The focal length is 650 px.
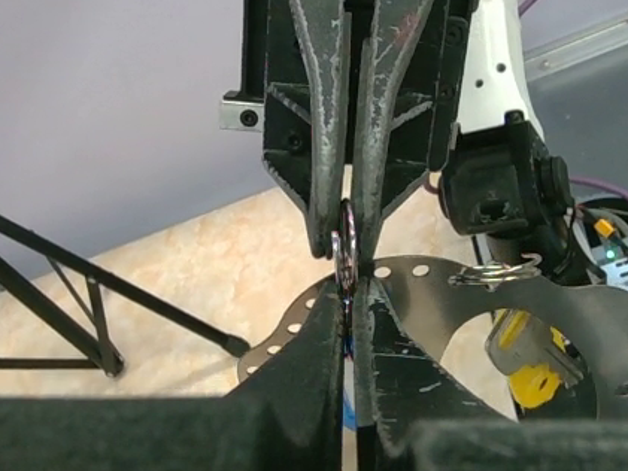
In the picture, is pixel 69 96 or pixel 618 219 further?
pixel 69 96

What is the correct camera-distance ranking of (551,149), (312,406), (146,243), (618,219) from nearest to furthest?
1. (312,406)
2. (618,219)
3. (551,149)
4. (146,243)

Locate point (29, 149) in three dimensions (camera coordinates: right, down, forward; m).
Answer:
(-0.356, -0.108, 0.825)

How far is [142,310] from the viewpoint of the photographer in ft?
2.475

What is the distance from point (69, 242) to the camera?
0.930 metres

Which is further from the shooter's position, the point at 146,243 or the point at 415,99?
the point at 146,243

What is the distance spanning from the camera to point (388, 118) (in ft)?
0.498

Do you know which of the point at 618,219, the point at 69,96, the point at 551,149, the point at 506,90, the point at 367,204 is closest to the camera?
the point at 367,204

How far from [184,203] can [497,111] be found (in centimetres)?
53.4

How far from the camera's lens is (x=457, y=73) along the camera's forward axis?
0.196m

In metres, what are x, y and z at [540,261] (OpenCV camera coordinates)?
(0.169, 0.019, 0.471)

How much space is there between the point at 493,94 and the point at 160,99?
1.487 feet

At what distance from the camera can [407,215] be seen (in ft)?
2.153

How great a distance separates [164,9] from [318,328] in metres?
0.660

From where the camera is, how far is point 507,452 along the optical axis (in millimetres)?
33

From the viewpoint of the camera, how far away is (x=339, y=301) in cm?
13.0

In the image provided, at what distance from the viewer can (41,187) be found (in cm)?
86.5

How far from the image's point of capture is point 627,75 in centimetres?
64.0

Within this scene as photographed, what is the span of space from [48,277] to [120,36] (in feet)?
1.211

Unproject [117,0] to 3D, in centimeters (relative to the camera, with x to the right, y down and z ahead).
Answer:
(-21.0, -25.2, 69.2)

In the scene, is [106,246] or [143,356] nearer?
[143,356]

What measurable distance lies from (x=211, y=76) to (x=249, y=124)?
56.8cm

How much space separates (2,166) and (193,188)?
0.241 metres
